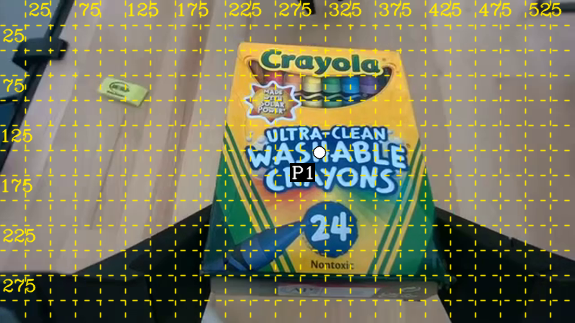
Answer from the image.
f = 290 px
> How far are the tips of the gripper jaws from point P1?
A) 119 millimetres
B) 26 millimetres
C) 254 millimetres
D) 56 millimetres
B) 26 millimetres
